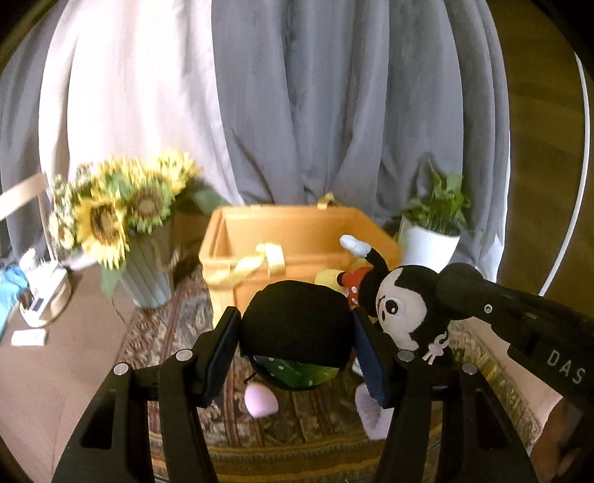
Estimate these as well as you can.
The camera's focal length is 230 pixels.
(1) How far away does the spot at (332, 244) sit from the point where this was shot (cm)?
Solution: 48.4 cm
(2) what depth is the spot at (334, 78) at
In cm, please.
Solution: 38.1 cm
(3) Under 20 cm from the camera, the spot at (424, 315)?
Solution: yes
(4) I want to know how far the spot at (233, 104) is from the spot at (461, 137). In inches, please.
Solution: 19.3 in
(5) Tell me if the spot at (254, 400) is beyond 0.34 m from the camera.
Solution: no
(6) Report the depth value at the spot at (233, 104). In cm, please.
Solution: 39.1 cm
